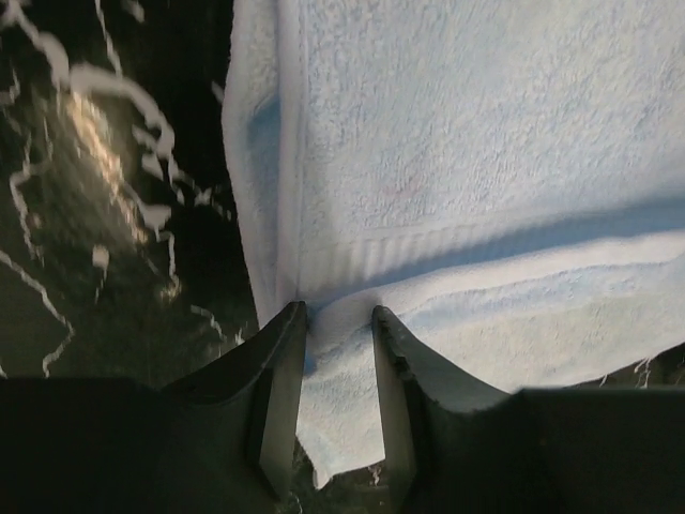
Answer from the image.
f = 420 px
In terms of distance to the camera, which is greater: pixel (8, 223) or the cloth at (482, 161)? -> cloth at (482, 161)
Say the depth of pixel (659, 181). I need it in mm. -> 179
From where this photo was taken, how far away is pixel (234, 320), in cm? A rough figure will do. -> 15
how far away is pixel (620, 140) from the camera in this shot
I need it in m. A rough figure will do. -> 0.16
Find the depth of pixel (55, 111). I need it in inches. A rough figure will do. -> 4
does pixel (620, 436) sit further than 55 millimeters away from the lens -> nope
